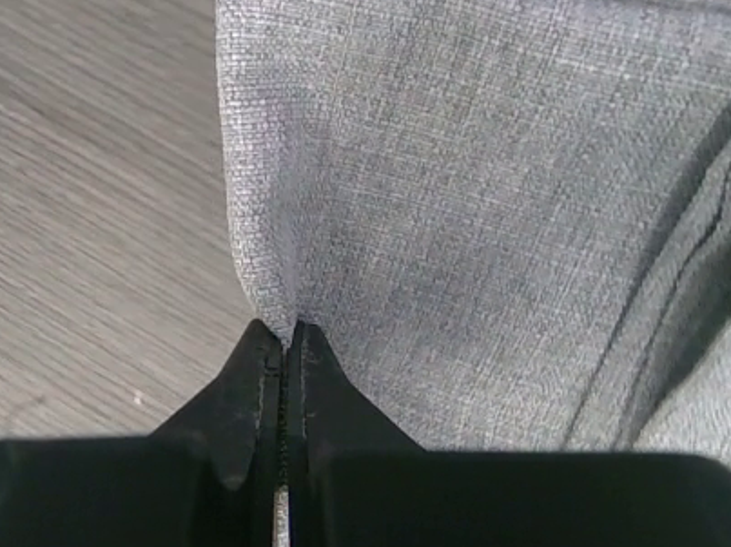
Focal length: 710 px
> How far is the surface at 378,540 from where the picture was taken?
3.3 centimeters.
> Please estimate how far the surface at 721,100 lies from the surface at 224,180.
9.0 centimeters.
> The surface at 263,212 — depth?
13.3 centimeters.
